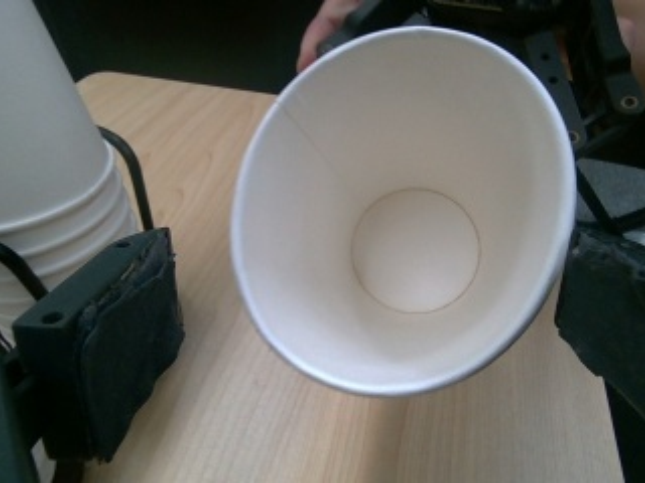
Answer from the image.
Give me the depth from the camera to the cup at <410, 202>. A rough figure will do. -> 6 inches
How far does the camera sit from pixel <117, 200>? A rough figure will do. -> 9 inches
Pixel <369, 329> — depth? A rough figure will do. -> 6 inches
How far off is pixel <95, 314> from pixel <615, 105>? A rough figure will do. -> 6 inches
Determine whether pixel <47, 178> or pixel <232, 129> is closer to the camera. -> Pixel <47, 178>
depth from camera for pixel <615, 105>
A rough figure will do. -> 6 inches
